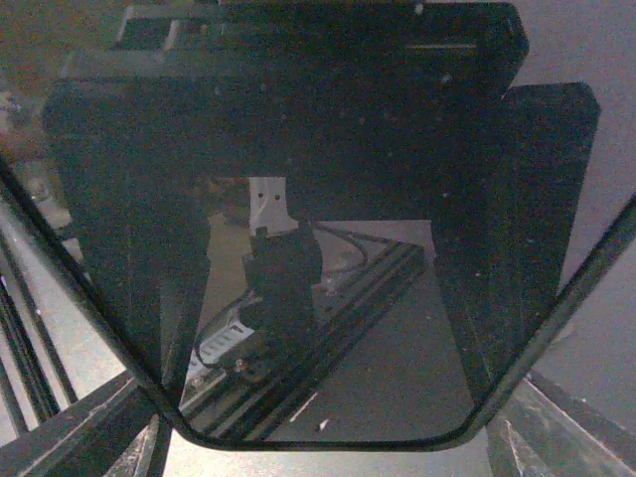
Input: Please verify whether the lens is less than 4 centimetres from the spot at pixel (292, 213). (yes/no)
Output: No
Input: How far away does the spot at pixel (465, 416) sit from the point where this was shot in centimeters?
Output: 10.0
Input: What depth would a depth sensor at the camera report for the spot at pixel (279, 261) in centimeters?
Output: 6.9
